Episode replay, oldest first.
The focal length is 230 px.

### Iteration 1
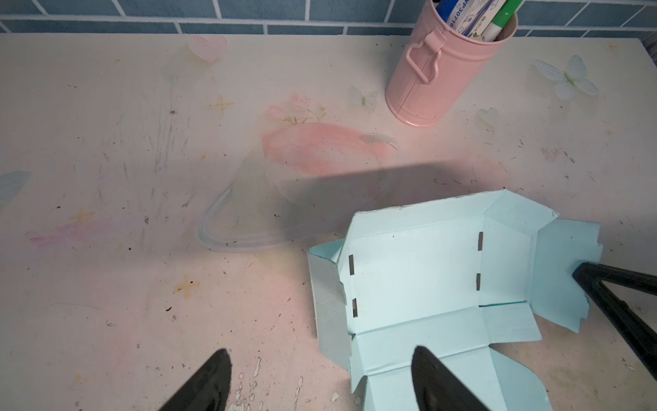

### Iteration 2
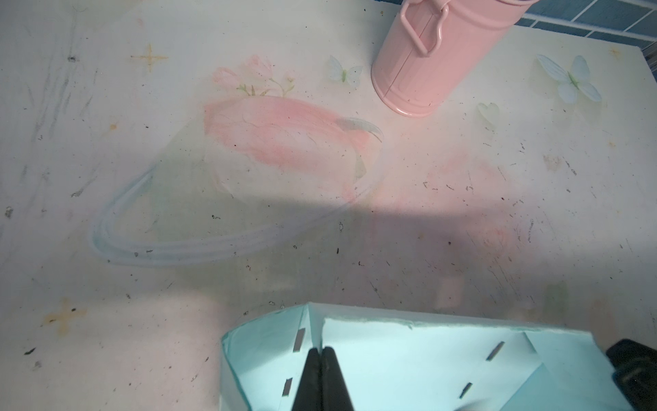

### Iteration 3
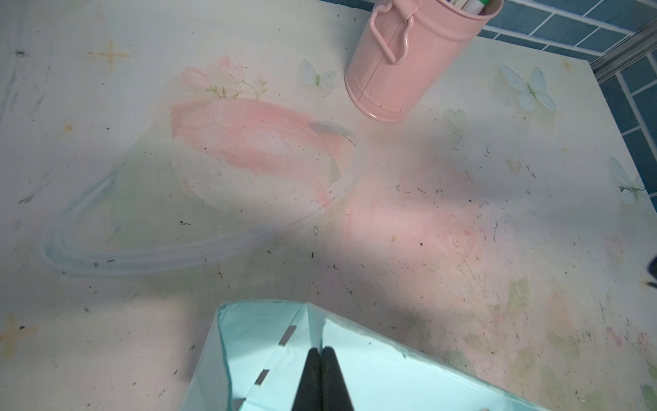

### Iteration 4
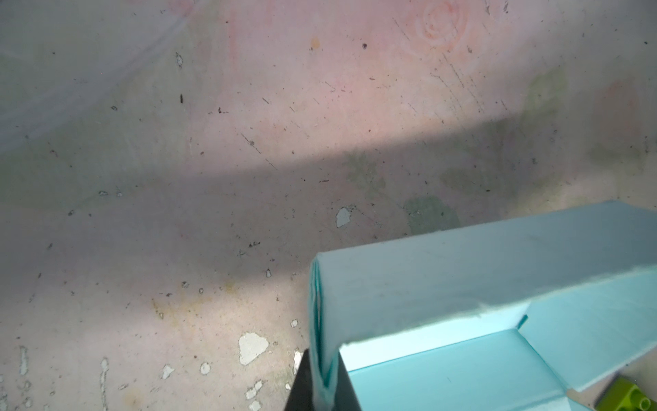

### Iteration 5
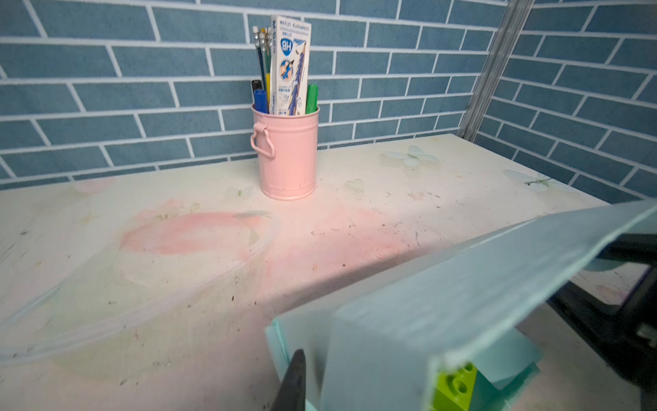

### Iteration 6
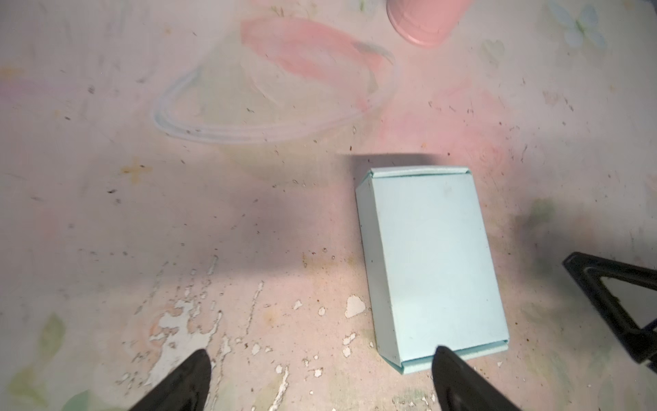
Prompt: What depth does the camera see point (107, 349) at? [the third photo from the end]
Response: Roughly 14.5 centimeters.

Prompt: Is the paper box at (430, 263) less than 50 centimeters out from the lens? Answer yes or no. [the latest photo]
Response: Yes.

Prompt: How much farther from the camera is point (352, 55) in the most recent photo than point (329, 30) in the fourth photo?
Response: 12.8 centimeters.

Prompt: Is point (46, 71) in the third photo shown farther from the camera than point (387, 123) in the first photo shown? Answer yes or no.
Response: No.

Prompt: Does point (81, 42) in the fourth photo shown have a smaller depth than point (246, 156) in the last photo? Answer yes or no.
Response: Yes.

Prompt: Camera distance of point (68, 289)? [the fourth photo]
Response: Roughly 14.1 centimeters.

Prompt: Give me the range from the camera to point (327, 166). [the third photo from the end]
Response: Roughly 15.4 centimeters.

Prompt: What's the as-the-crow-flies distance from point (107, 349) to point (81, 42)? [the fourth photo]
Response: Roughly 17.5 centimeters.

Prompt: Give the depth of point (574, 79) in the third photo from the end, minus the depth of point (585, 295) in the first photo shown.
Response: -3.0 centimeters.

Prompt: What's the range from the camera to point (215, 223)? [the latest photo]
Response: Roughly 21.4 centimeters.

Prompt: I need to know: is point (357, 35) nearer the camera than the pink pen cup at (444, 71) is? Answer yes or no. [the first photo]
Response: No.

